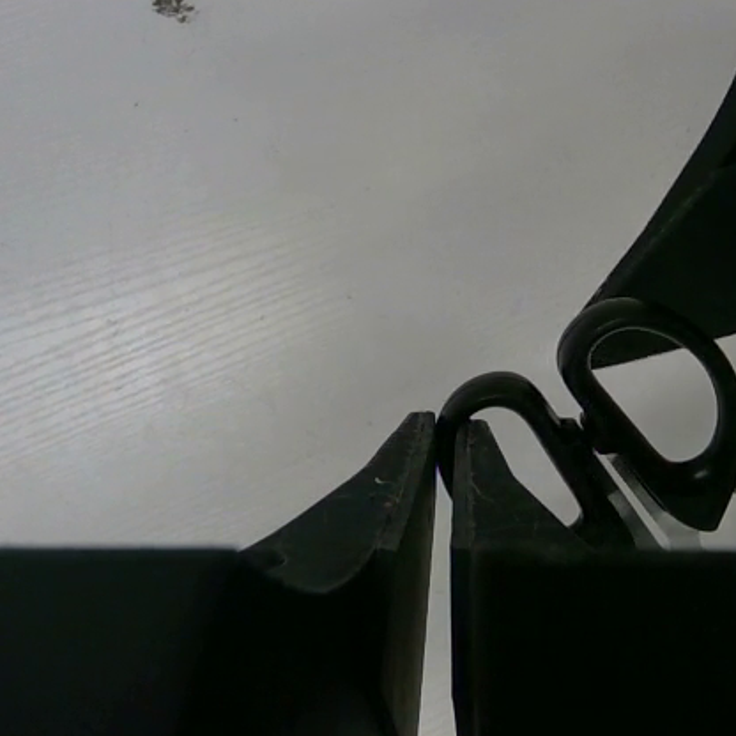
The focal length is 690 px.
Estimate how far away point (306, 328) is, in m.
0.32
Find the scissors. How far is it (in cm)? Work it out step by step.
Location: (683, 496)
Edge pixels: (573, 493), (641, 301)
Size in the image = √((641 − 573)² + (493 − 301)²) = 204 px
Physical size ≈ 4.3 cm
Distance from the camera = focal length × physical size ÷ size in the image = 690 × 4.3 ÷ 204 = 14.5 cm
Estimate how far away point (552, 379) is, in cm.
33.5
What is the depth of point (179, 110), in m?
0.33
